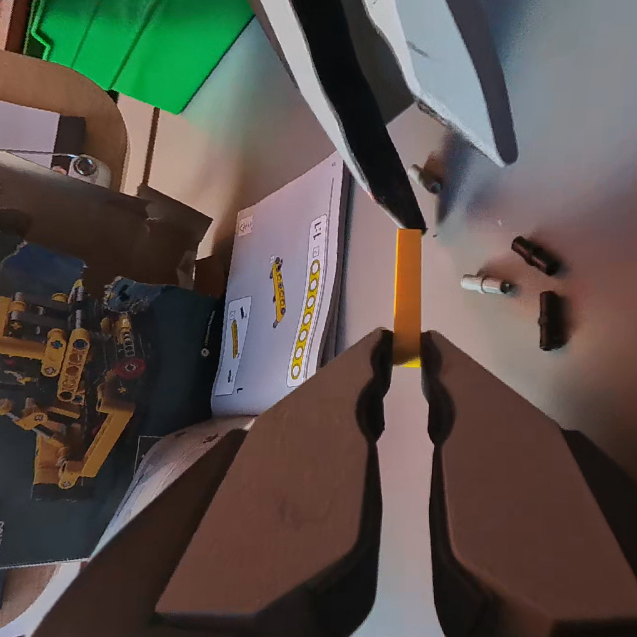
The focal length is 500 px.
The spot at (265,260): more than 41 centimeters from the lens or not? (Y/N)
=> N.
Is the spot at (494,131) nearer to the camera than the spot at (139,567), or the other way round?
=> The spot at (139,567).
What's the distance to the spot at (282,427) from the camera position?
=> Approximately 9.7 centimeters.
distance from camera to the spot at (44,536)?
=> Approximately 24.0 centimeters.
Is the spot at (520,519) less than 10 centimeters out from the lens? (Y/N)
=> Y.
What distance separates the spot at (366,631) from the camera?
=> Approximately 16.3 centimeters.
